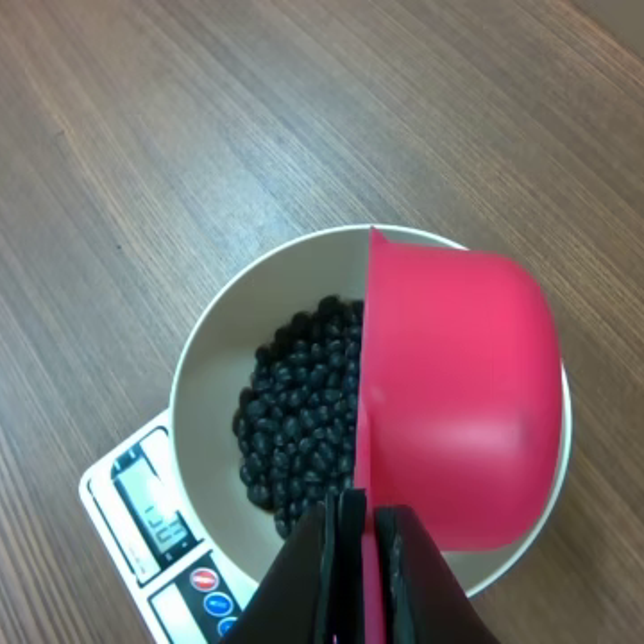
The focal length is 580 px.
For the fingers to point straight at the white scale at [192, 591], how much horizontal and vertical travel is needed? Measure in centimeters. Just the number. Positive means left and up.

8.9, -18.1

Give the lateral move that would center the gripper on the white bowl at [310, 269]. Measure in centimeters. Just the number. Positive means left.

2.7

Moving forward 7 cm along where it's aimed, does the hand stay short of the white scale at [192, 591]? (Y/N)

Y

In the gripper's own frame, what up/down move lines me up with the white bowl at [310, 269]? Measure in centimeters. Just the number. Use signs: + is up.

-2.5

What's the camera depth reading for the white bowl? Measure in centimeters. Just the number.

28.7

